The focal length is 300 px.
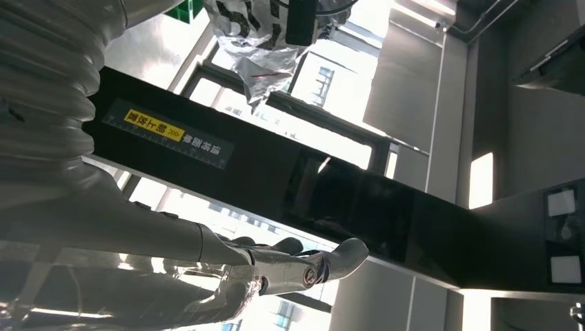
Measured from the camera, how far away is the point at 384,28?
3.718 m

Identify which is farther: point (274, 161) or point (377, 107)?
point (377, 107)

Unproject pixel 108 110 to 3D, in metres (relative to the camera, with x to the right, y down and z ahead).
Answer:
(-0.274, -0.087, 0.440)

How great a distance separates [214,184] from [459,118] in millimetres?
3834

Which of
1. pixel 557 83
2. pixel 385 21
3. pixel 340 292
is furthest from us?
pixel 385 21

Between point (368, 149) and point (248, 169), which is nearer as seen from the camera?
point (248, 169)

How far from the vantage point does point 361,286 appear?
274.6cm

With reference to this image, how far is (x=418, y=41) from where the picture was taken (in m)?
3.802

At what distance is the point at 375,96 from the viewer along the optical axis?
3.391 metres

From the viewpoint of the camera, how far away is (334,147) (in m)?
3.087

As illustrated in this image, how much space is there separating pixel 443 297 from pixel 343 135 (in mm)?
1879

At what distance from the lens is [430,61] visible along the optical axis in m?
3.751

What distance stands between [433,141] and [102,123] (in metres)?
3.525

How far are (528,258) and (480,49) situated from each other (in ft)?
13.471

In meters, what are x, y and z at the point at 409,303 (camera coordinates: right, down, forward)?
(1.116, 1.274, 2.802)

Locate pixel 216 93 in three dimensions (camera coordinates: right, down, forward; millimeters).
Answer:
(-749, -749, 2940)

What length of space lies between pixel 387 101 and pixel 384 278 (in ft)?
6.300

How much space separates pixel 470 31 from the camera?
382.1 cm

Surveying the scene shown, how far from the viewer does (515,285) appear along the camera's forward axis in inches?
16.62

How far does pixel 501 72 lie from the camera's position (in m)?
3.570

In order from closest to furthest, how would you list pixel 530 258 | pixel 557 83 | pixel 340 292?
pixel 530 258 → pixel 557 83 → pixel 340 292

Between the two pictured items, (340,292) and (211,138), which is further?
(340,292)

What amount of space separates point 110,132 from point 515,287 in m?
0.629
